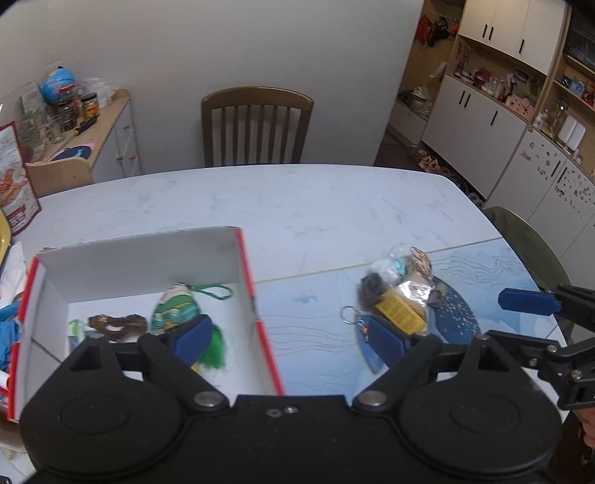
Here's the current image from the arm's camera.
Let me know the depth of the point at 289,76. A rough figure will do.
40 in

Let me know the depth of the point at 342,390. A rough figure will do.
12 in

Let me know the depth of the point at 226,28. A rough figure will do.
30 in

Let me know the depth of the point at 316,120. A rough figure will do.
48 in

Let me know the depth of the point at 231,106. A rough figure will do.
37 in

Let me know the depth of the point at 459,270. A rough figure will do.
19 in

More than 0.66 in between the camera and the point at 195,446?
Yes

